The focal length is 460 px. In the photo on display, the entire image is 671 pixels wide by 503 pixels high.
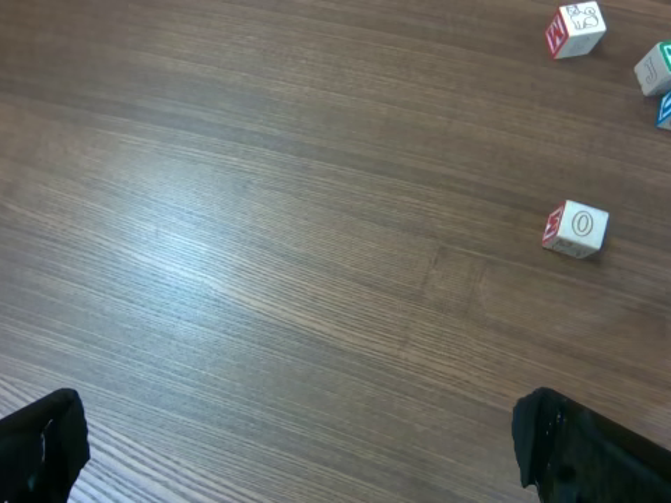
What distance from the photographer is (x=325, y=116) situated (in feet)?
1.325

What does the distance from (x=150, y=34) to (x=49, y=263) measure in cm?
24.0

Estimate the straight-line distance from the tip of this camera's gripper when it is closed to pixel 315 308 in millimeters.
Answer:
261

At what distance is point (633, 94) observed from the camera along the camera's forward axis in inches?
16.12

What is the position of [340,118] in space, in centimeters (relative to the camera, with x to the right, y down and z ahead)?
(0.4, -11.8, 40.3)

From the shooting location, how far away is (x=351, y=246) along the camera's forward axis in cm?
37.0

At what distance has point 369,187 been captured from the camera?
0.384 metres

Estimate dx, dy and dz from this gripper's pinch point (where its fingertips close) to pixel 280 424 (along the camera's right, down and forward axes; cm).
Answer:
(-3.4, 9.3, 23.7)

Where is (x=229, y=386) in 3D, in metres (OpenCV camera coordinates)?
(-0.080, 0.102, 0.339)

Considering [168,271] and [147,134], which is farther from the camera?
[147,134]

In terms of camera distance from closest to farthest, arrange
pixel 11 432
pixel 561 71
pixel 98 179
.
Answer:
1. pixel 11 432
2. pixel 98 179
3. pixel 561 71

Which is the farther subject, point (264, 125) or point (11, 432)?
point (264, 125)

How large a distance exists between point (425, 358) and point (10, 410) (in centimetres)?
32.1

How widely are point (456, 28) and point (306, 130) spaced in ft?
0.572

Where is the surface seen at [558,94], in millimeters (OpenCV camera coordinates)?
(195, -138, 409)

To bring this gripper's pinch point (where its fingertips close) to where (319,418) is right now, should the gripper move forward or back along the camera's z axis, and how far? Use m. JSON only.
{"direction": "forward", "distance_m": 0.238}

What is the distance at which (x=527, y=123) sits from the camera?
40.1cm

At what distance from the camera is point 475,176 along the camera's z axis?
38.7 centimetres

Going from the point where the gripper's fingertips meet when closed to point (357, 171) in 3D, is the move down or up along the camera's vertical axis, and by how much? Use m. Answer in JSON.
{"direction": "up", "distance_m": 0.102}

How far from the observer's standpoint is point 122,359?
1.126 ft

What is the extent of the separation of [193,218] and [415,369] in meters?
0.216

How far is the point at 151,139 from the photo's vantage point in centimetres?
39.8

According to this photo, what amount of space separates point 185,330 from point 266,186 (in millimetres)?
136

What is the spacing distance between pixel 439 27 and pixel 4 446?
18.13 inches

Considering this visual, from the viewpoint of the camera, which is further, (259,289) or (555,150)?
(555,150)

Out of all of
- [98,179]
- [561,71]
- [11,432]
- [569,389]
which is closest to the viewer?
[11,432]

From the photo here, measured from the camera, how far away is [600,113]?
1.325 ft
